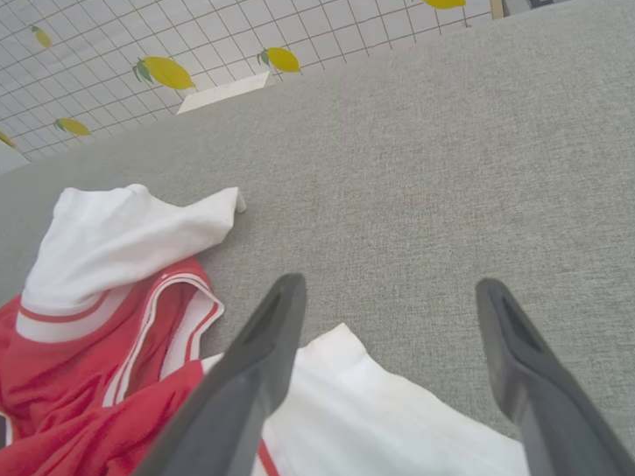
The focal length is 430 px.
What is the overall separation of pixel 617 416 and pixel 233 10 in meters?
0.91

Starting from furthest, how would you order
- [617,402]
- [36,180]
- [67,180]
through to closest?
[36,180] → [67,180] → [617,402]

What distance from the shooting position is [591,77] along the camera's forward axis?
23.3 cm

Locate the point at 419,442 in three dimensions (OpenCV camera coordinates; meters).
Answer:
(0.036, 0.072, 0.147)

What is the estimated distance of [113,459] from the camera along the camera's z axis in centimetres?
16.5

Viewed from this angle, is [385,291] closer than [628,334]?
No

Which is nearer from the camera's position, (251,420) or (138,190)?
(251,420)

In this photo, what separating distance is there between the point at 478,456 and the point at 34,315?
0.21 meters

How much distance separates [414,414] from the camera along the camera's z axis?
156 millimetres

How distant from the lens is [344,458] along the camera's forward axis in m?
0.15

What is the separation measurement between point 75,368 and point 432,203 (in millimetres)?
193

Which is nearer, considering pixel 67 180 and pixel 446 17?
pixel 67 180

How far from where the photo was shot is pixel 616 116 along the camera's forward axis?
0.21m

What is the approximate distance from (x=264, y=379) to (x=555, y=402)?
5.0cm

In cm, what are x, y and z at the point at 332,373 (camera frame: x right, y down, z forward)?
(0.6, 5.5, 17.4)

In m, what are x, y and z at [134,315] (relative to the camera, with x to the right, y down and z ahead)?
(-0.092, 0.040, 0.234)

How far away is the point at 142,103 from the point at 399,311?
3.432 ft

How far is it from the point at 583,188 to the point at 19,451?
0.838 ft

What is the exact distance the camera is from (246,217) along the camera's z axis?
0.919 feet

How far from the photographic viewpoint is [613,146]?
196 mm

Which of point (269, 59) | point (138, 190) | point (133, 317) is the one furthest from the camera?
point (269, 59)

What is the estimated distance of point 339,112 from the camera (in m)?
0.32

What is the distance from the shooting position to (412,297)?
0.631 ft
